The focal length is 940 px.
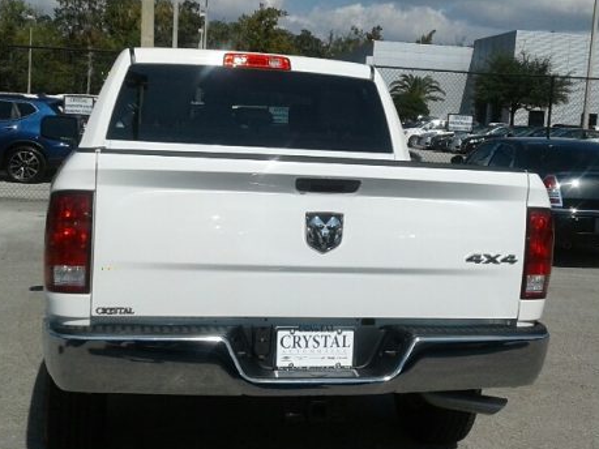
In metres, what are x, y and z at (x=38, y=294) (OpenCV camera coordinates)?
(-2.29, 0.61, 8.45)

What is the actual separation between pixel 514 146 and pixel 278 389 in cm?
824

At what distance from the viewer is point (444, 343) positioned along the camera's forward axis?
392 centimetres

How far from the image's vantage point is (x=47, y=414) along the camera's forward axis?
449 centimetres

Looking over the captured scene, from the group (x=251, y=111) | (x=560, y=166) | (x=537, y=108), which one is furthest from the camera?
(x=537, y=108)

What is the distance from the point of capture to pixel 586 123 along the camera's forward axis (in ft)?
104

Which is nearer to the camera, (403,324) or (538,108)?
(403,324)

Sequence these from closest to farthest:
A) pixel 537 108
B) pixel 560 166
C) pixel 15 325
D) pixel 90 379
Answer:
1. pixel 90 379
2. pixel 15 325
3. pixel 560 166
4. pixel 537 108

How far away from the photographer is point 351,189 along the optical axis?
3.86m

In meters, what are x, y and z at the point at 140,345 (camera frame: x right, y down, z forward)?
(-0.61, 0.47, 3.69)

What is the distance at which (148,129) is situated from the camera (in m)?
5.29

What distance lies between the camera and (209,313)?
12.5 feet

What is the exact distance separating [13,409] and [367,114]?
2644 mm

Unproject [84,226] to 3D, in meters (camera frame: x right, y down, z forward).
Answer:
(-0.83, 0.01, 3.71)

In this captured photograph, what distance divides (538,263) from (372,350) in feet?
2.77

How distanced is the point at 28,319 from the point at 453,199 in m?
4.59

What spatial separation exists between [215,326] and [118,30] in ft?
186

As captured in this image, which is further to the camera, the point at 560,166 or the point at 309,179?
the point at 560,166

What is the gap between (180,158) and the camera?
373 cm

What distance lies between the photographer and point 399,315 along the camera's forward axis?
156 inches

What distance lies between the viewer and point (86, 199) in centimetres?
369

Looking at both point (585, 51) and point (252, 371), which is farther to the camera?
point (585, 51)

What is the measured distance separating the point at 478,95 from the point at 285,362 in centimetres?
4055
